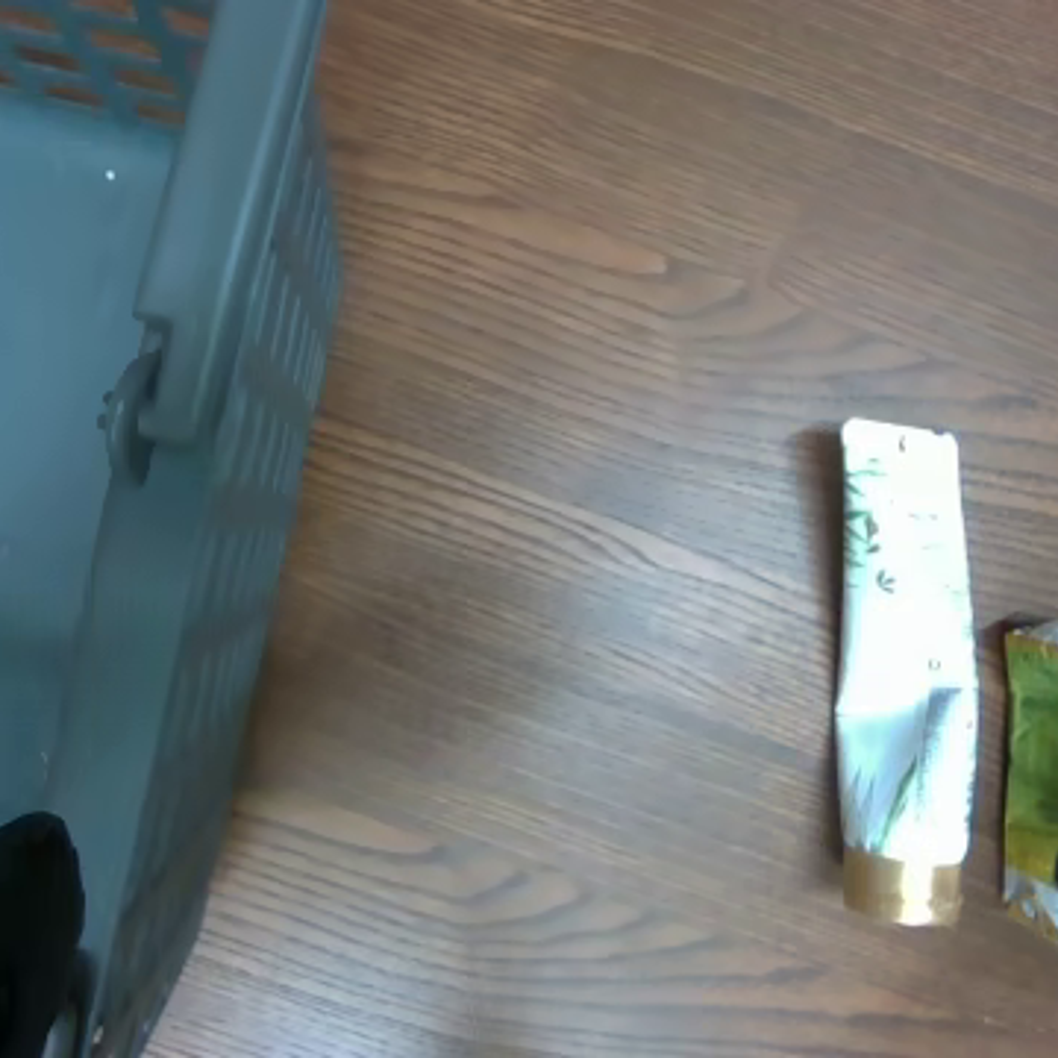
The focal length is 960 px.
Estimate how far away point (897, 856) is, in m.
0.39
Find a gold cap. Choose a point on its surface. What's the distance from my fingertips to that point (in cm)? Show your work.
Where the fingertips would meet: pixel (555, 869), depth ≈ 9.5 cm
Gold cap: pixel (897, 891), depth ≈ 39.1 cm
Forward = object depth - fingertip depth = 39.1 - 9.5 = 29.6 cm
Right of the fingertips ≈ 13.8 cm
Down from the fingertips ≈ 11.4 cm
Distance = √(forward² + right² + down²) = √(29.6² + 13.8² + 11.4²) = 34.6 cm
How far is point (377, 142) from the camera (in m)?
0.43
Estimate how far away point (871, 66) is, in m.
0.45
